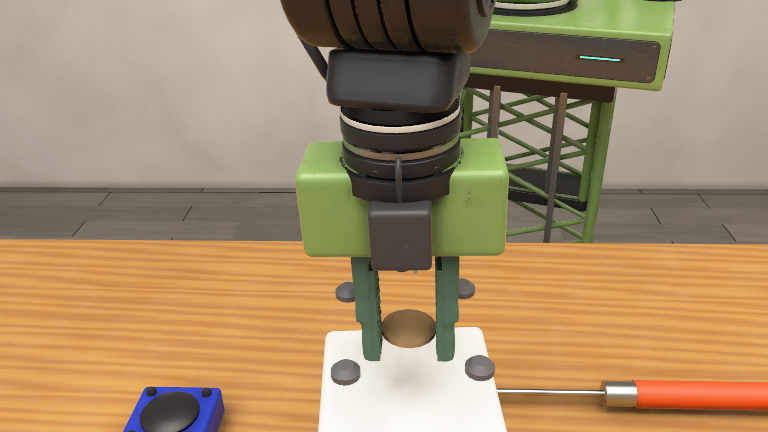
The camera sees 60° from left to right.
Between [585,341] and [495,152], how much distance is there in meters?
0.485

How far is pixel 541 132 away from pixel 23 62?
2.020 meters

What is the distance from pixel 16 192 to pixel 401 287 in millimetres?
2468

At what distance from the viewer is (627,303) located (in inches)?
32.69

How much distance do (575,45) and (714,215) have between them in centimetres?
186.8

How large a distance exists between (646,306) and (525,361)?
19.5 centimetres

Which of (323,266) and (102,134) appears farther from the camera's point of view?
(102,134)

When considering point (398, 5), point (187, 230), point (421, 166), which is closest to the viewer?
point (398, 5)

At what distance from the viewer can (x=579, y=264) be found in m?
0.908

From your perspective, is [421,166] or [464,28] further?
[421,166]

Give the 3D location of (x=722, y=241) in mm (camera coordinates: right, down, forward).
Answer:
(1194, 90, 2325)

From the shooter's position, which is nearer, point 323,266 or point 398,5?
point 398,5

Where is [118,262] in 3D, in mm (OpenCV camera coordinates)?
(-377, 66, 936)

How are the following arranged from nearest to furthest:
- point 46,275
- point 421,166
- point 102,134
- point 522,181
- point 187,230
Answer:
point 421,166 → point 46,275 → point 522,181 → point 187,230 → point 102,134

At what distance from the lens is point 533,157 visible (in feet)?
8.642

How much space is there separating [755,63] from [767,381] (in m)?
2.082

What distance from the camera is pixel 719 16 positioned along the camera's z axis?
91.88 inches

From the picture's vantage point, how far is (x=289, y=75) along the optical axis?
2.512m

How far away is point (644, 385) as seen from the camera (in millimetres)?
668

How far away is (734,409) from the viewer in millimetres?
665

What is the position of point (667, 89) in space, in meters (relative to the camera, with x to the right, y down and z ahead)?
(1.063, -0.475, 2.473)

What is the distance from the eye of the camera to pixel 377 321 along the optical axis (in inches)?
15.91

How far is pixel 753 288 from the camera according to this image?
85.2cm
